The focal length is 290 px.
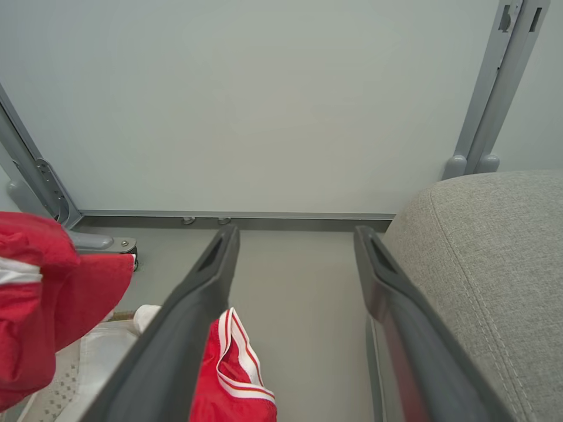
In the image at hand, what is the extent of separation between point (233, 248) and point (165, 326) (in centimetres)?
3.7

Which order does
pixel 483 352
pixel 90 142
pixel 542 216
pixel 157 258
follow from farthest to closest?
pixel 157 258 → pixel 90 142 → pixel 542 216 → pixel 483 352

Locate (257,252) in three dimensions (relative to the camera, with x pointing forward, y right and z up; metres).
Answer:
(0.721, -0.060, -0.106)

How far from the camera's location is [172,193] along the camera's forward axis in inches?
28.19

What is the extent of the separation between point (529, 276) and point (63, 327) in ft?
1.16

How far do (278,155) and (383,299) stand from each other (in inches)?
22.18

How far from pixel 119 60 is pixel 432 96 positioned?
1.927ft

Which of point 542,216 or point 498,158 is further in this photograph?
point 498,158

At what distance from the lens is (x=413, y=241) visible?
0.32 m

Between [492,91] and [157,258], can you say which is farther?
[157,258]

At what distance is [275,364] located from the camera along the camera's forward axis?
504 mm

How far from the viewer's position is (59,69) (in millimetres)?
550

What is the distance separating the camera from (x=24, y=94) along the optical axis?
23.21 inches

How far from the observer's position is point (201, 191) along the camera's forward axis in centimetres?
70.3

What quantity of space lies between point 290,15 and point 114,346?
599 mm

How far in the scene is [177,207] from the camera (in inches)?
29.31

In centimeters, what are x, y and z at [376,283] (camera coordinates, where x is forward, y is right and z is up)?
(8.2, 2.8, -2.1)

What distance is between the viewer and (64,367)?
0.41 m

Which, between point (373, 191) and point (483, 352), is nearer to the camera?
point (483, 352)

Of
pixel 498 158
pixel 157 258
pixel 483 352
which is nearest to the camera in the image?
pixel 483 352

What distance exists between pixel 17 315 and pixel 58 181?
702 mm

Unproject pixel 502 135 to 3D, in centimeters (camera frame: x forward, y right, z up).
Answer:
(54.5, 43.5, 15.0)

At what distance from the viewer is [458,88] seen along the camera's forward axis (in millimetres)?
504
